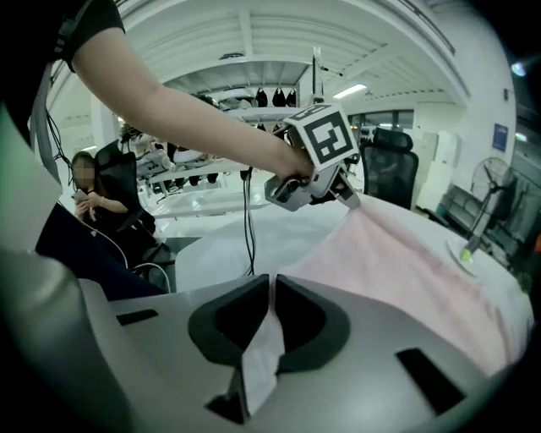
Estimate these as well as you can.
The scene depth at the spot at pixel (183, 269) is 19.7 cm.
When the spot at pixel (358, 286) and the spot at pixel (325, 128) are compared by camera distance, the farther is the spot at pixel (358, 286).
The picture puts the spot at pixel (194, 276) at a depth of 18.6 cm.
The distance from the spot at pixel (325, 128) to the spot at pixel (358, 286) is 22.8 cm.
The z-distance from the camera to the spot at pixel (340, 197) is 19.2 cm.
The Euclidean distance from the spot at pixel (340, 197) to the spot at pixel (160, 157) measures 159.6 cm.
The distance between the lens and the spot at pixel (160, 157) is 99.6 cm.
